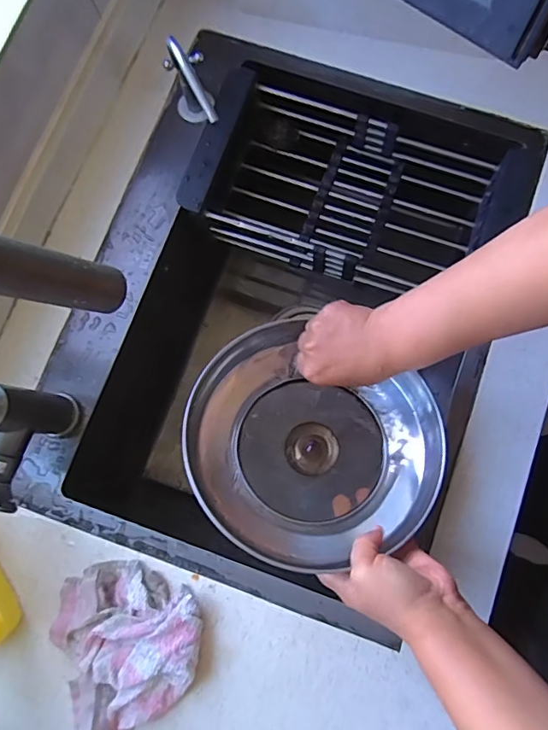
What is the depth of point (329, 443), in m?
0.455
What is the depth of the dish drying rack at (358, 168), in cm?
61.9
